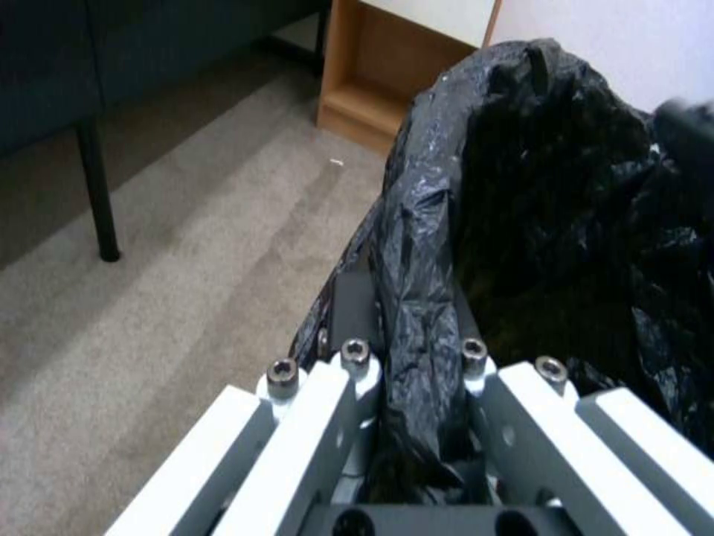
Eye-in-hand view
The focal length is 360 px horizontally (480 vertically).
Which one is closer to the lens, point <238, 150> or point <653, 333>, in this image? Return JSON.

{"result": "point <653, 333>"}

Does the gap between the lens and point <552, 343> exceed 0.1 m? Return JSON.

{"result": true}

Depth reading at point <657, 149> (m)? Return JSON.

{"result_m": 0.179}

What's the camera depth reading for point <152, 70> (m)? Return JSON.

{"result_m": 0.533}

Checking: how far is point <457, 347> from my camera right now (m)? Return JSON.

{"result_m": 0.089}

